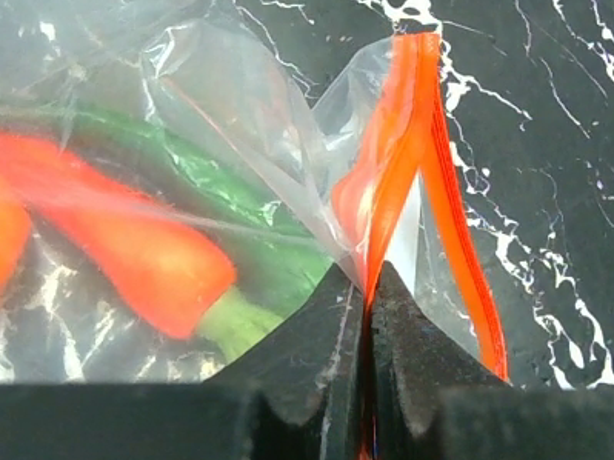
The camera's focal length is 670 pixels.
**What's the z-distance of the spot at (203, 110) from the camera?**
309mm, roughly.

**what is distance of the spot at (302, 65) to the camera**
Somewhere near 328mm.

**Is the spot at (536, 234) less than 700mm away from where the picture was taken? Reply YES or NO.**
YES

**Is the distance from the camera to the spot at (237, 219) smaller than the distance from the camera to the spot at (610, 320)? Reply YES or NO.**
YES

